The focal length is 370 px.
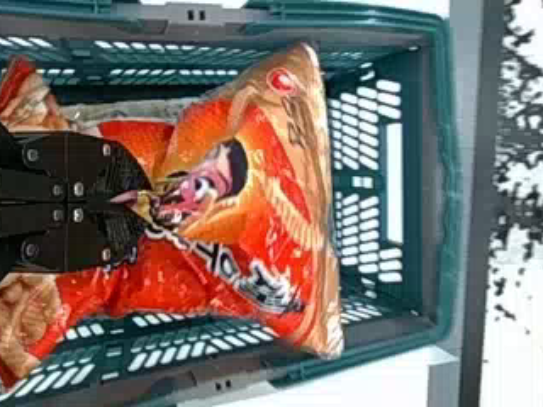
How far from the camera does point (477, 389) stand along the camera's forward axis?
1.558m

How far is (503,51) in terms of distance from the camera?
4.666 feet

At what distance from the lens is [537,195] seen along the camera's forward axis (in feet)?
5.132

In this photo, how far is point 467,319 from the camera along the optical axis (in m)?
1.500

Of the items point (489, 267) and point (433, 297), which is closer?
point (433, 297)

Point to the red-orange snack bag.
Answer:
[263, 204]

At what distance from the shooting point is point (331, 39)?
0.210 meters

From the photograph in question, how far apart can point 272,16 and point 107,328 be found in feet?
0.790

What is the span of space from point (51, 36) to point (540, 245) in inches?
75.86

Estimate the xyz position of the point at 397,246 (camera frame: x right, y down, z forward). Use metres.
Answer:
(0.093, 0.032, 0.273)

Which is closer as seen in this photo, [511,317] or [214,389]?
[214,389]

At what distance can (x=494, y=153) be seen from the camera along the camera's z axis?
1457 millimetres

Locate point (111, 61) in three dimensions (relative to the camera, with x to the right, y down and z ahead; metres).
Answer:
(-0.101, -0.089, 0.228)

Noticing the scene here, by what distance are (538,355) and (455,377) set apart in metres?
0.499

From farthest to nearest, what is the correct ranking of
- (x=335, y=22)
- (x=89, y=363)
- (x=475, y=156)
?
(x=475, y=156)
(x=89, y=363)
(x=335, y=22)

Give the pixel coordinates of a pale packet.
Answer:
(136, 109)

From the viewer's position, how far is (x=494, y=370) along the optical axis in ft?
5.195

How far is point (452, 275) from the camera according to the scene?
9.13 inches

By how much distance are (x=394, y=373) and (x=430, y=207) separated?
27.9 centimetres
